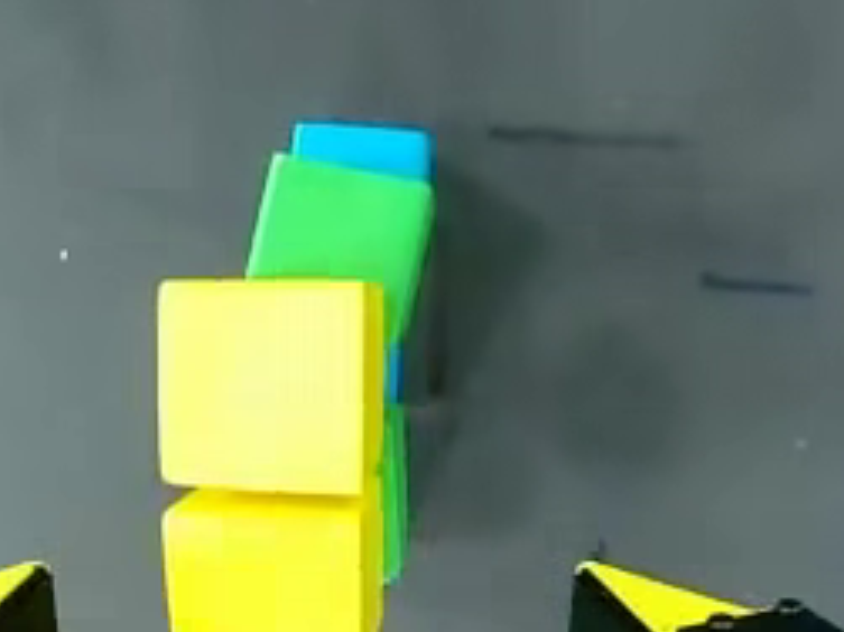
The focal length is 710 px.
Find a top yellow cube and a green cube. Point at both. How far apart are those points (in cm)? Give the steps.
Top yellow cube: pixel (267, 358), depth ≈ 9.8 cm
Green cube: pixel (327, 223), depth ≈ 12.6 cm
Offset in the image plane ≈ 2.4 cm
Depth offset = 12.6 − 9.8 = 2.8 cm
Distance = √(offset in the image plane² + depth offset²) = √(2.4² + 2.8²) = 3.7 cm
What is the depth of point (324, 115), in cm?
18.4
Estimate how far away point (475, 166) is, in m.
0.178
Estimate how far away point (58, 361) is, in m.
0.202
